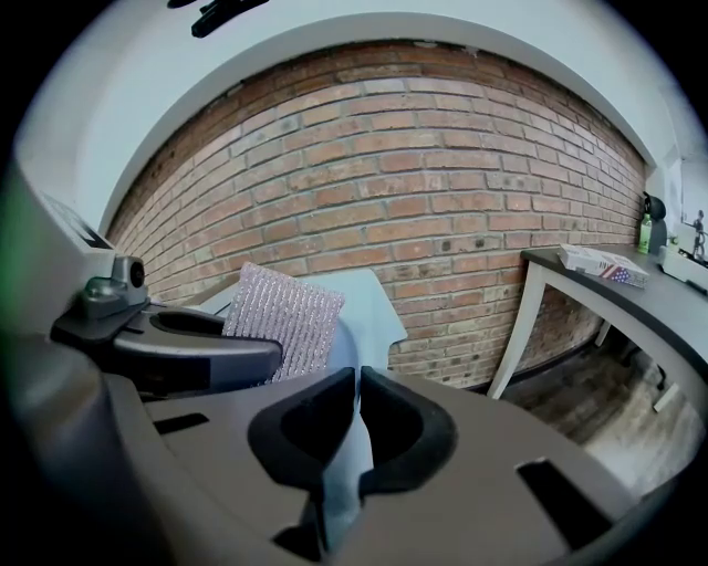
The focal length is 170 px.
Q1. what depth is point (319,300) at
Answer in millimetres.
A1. 131

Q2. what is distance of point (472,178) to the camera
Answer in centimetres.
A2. 35.6

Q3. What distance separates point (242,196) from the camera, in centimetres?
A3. 41.7

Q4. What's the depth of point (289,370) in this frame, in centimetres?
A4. 11.3

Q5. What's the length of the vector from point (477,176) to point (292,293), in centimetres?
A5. 53.7

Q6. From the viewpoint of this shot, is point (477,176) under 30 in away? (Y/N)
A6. Y

